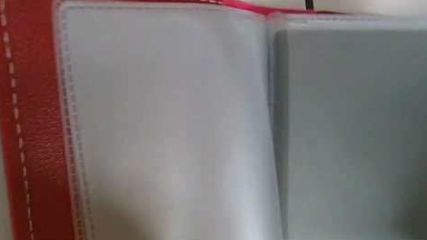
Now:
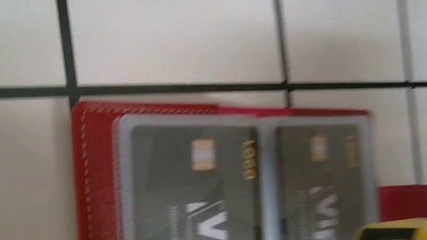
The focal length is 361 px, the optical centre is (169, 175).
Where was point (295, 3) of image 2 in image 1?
out of view
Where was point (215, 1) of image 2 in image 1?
out of view
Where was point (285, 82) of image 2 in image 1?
out of view
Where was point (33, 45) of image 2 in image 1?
out of view
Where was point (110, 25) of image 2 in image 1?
out of view
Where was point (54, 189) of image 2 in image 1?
out of view
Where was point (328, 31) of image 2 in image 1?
out of view
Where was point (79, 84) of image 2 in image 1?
out of view
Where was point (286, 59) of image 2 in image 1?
out of view
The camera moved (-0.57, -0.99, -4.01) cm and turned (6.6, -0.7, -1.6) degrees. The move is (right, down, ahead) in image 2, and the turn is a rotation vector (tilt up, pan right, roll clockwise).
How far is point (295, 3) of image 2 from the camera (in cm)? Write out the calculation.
Match in image 1: out of view, so can't triangulate
Estimated depth: about 17.2 cm
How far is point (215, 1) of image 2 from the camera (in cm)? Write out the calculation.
Match in image 1: out of view, so can't triangulate
Estimated depth: about 15.1 cm
